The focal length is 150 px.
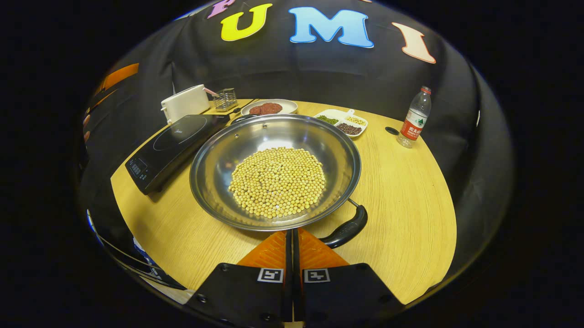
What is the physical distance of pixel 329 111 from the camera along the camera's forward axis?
19.36 inches

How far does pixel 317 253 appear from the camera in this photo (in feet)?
0.308

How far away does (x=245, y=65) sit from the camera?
1.835ft

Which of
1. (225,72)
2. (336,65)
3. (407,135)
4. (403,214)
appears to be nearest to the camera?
(403,214)

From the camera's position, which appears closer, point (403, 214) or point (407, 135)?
point (403, 214)

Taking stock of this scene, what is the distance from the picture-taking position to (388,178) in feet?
0.865

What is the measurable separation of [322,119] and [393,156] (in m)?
0.255

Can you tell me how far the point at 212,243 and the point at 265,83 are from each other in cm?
76.4

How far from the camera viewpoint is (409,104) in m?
0.444

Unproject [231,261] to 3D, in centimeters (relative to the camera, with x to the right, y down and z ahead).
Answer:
(-8.5, 14.8, 15.1)

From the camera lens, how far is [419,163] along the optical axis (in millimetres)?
297

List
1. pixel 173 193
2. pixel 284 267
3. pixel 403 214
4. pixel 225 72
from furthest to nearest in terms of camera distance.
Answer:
pixel 225 72
pixel 173 193
pixel 403 214
pixel 284 267

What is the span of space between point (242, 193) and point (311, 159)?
0.469ft

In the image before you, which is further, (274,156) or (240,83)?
(240,83)

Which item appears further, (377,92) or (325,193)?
(377,92)

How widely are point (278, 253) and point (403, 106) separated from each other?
737 mm

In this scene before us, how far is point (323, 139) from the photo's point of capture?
0.271 metres

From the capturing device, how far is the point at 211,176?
0.217 m

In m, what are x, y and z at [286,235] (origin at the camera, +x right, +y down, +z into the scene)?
(-0.006, 0.071, 0.123)

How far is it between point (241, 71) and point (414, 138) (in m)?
0.848

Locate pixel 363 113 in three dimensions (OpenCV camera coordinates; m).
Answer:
(0.305, -0.267, 0.542)

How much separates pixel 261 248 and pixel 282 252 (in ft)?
0.058

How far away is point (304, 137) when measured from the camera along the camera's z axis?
11.59 inches
